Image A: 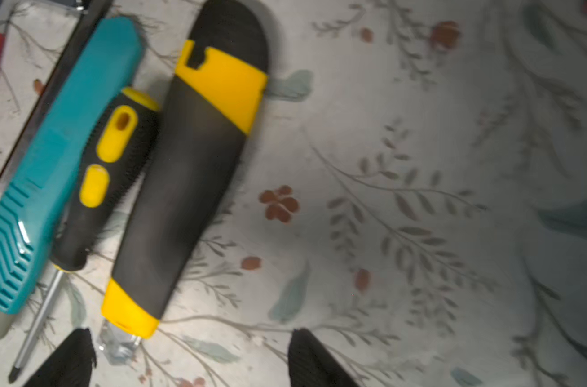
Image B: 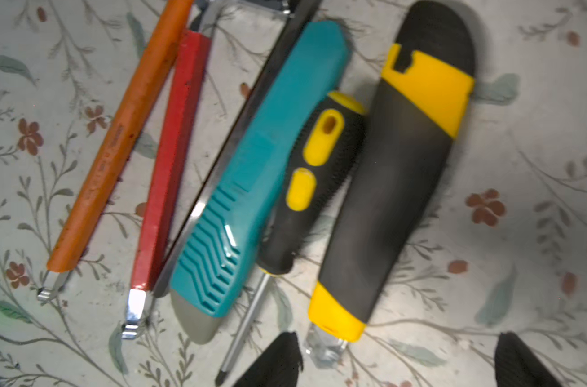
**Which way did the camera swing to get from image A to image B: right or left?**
Left.

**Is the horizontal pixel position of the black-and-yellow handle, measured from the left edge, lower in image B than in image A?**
No.

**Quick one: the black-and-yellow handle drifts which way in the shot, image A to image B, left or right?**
Right.

